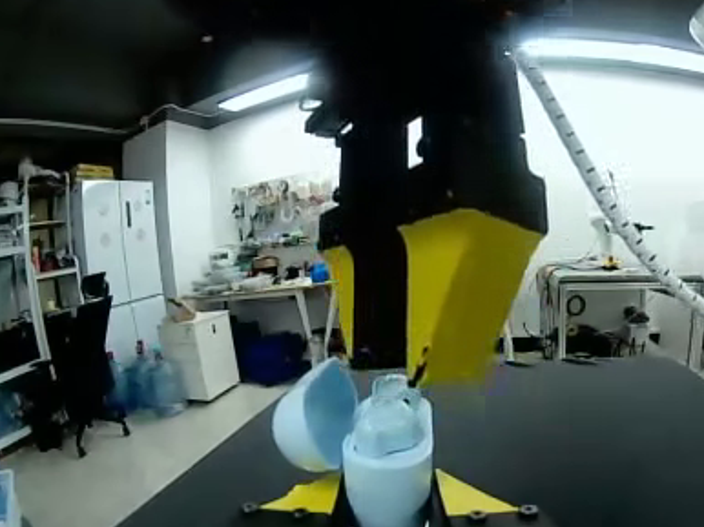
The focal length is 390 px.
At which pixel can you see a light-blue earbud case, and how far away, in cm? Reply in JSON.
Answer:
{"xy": [387, 482], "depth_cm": 8.9}

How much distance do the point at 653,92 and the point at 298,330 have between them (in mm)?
3758

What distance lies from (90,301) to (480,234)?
8.453 feet

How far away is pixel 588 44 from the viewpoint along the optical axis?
213.0cm

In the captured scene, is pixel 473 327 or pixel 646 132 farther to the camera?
pixel 646 132

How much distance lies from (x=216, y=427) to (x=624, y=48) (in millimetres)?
3910

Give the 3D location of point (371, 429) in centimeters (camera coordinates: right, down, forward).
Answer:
(0.5, 4.3, 9.4)

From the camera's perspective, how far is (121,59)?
284.5 centimetres

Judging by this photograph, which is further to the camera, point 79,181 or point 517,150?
point 79,181

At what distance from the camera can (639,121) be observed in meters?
2.348

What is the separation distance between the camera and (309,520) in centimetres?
7.7

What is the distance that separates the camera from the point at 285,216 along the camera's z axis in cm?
355.8

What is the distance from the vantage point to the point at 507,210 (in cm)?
7.1

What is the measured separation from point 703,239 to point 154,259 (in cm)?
449.4

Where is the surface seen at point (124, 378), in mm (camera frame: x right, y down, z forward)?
(-1734, 772, 2440)

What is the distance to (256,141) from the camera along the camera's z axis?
3.702 metres

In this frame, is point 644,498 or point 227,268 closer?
point 644,498

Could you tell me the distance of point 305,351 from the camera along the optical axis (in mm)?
3054
